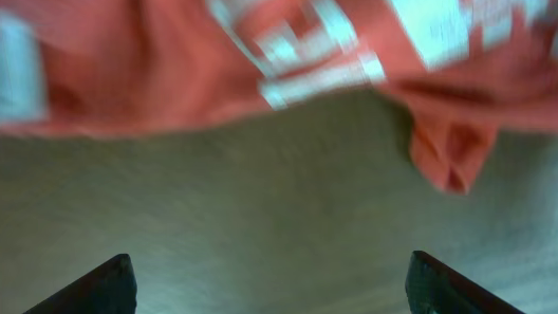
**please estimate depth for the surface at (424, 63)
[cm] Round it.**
13 centimeters.

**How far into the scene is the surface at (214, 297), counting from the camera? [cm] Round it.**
18 centimeters.

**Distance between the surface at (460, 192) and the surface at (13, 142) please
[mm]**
220 millimeters.

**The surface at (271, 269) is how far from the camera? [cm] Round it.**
18 centimeters.

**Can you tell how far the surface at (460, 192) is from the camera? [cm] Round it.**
16 centimeters.

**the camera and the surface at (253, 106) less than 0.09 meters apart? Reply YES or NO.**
NO.

